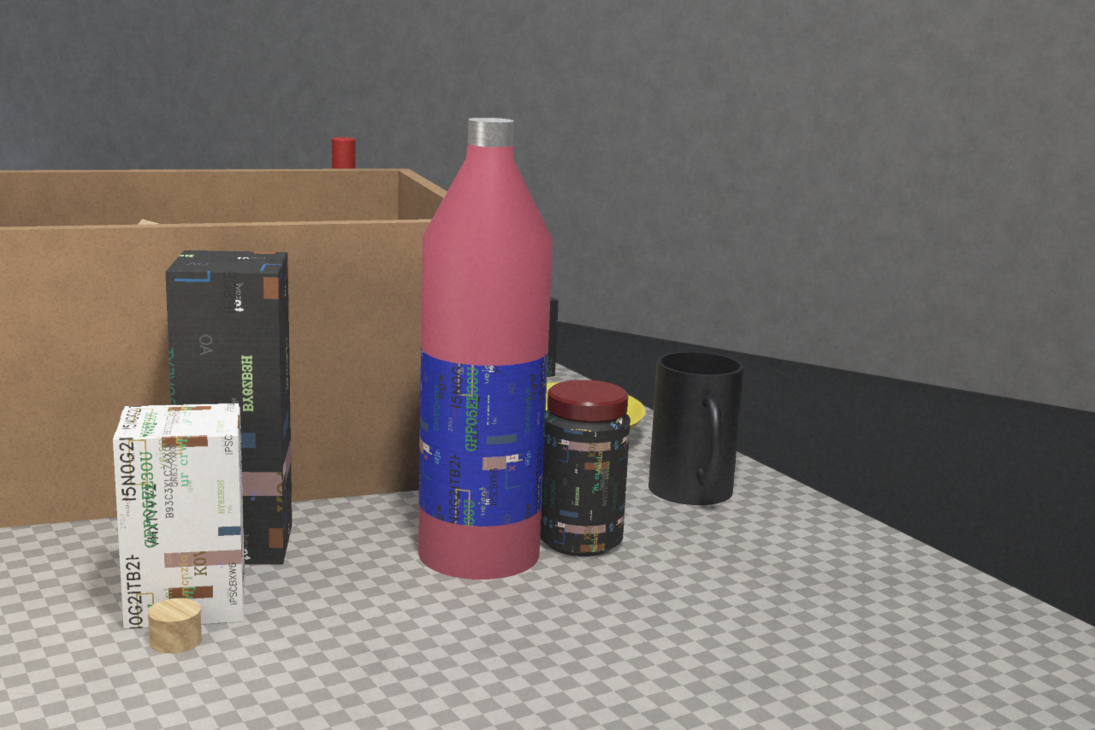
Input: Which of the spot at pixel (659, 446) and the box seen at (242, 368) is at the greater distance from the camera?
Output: The spot at pixel (659, 446)
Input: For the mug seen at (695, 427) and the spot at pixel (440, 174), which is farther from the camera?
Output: The spot at pixel (440, 174)
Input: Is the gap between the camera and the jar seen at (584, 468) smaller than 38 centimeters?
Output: No
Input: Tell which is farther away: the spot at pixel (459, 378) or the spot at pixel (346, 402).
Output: The spot at pixel (346, 402)
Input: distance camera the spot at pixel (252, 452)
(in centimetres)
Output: 86.9 centimeters
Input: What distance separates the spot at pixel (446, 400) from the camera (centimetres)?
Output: 85.5 centimeters
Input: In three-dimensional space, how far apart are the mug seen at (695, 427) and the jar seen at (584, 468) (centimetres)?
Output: 14.6 centimeters
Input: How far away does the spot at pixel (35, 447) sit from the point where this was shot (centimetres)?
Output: 92.5 centimeters
